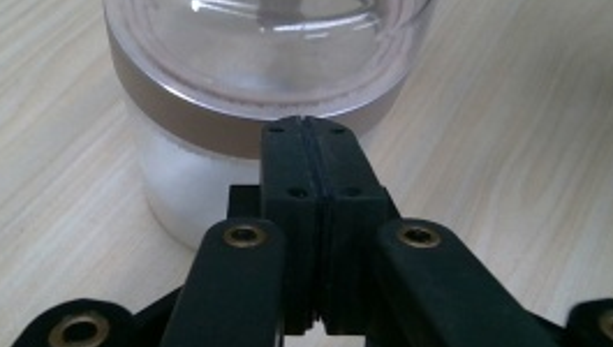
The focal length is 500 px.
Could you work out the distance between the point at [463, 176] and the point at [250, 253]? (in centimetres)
17 cm
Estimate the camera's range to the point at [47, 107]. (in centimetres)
20 cm
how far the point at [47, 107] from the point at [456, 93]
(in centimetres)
18 cm
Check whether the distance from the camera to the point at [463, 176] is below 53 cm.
yep
